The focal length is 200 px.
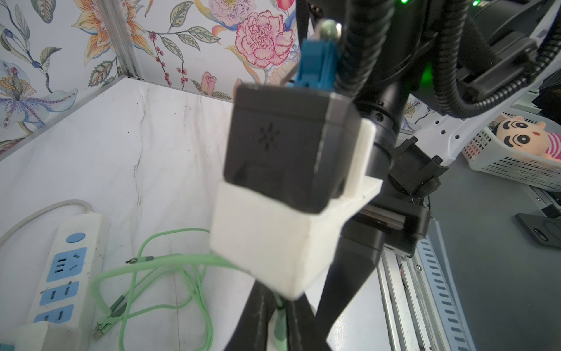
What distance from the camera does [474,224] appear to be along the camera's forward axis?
1.489ft

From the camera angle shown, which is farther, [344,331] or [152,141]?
[152,141]

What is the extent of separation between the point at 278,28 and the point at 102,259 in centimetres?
59.0

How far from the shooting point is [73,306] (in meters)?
0.228

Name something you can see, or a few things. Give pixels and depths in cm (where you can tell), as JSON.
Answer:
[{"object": "power strip", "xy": [60, 273], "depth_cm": 24.5}, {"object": "green cable", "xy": [182, 262]}]

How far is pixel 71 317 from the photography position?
221 mm

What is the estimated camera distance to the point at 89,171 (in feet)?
1.222

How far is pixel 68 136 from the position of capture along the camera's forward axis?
0.416m

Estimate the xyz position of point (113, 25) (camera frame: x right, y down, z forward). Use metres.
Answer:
(-0.459, -0.380, 0.550)

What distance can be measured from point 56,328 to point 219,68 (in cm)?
61.5

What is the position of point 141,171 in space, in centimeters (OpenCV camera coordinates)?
(-27.3, 0.1, 39.3)

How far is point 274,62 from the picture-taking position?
584mm

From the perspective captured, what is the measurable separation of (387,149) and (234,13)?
1.865ft

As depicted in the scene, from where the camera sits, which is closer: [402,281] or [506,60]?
[506,60]

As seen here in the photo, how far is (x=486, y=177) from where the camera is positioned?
0.572 meters

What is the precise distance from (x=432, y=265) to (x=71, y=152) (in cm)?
73.1

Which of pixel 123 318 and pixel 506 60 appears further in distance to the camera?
pixel 123 318

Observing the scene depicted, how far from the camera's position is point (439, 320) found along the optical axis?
312mm
